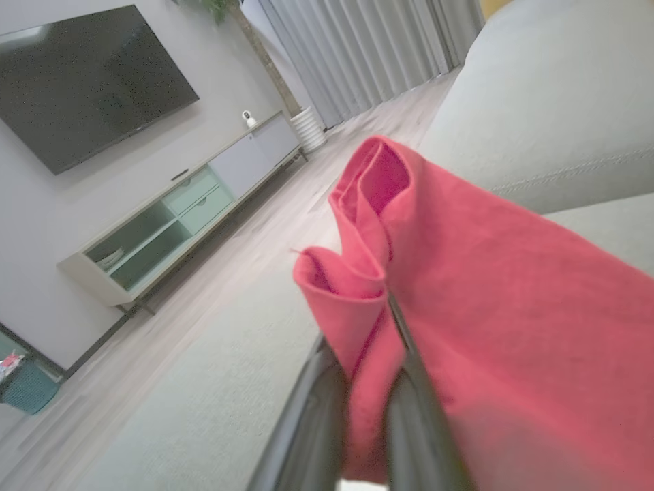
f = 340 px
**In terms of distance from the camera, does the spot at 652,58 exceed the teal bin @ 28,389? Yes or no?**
no

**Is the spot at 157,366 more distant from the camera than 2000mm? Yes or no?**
no

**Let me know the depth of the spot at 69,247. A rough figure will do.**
206cm.

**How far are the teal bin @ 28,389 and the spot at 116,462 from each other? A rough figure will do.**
Roughly 201cm.

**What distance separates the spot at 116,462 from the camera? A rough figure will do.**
I'd estimate 37cm.

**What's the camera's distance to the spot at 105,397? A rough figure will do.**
Roughly 151cm from the viewpoint.

